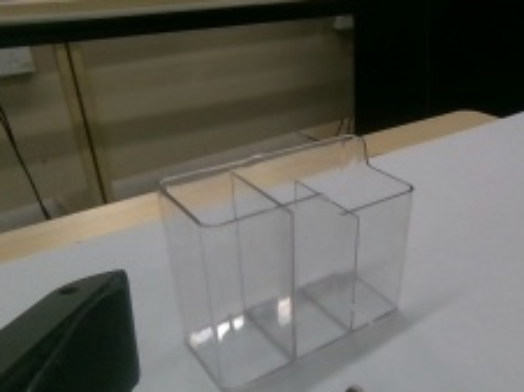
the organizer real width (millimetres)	131
